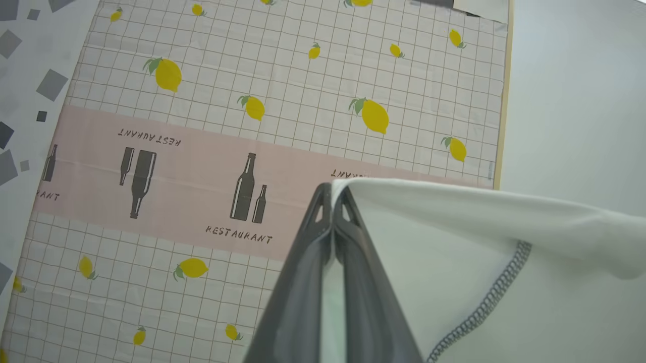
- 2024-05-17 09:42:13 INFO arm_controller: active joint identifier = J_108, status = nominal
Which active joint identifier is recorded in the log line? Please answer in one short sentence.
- The recorded active joint identifier is J_108.
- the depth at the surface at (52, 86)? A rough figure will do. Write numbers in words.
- twenty-eight inches
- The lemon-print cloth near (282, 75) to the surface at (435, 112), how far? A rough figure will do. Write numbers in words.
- nineteen inches
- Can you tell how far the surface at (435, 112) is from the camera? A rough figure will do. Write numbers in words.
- thirty inches
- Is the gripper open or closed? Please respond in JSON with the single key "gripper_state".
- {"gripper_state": "closed"}
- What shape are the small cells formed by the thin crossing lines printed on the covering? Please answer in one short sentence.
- The small cells are square.
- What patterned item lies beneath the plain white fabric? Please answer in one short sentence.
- A covering printed with lemons lies beneath the plain white fabric.
